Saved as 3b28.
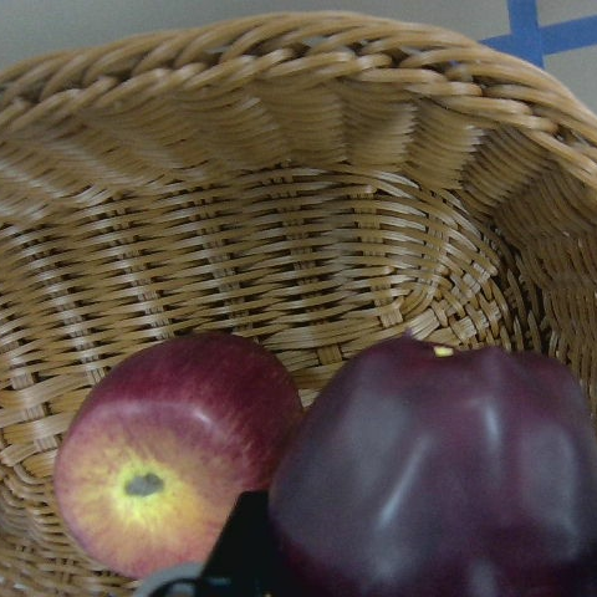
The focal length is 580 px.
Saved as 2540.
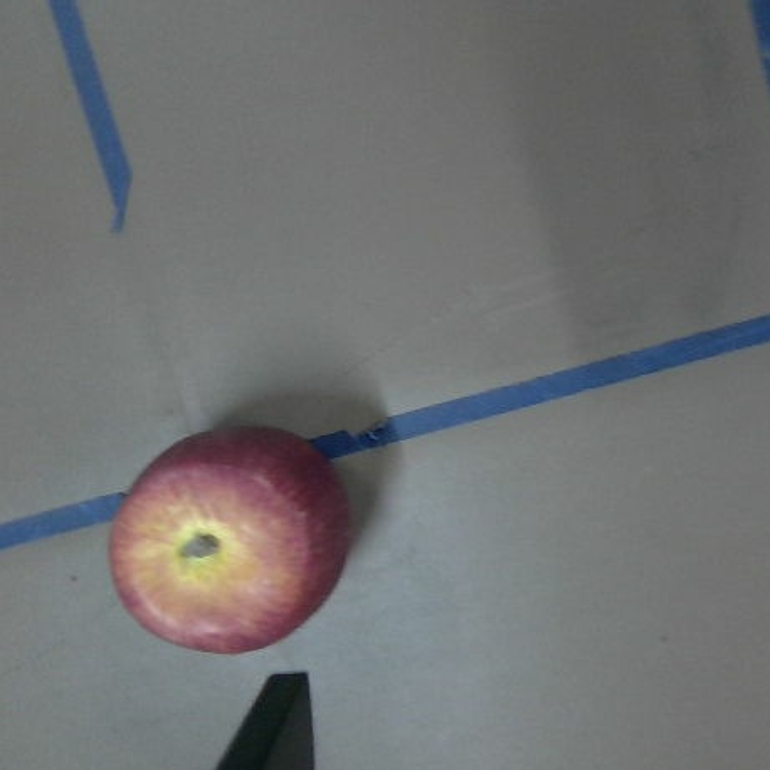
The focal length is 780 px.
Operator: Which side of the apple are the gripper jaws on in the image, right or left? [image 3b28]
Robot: Right.
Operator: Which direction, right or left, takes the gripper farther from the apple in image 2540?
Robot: Right.
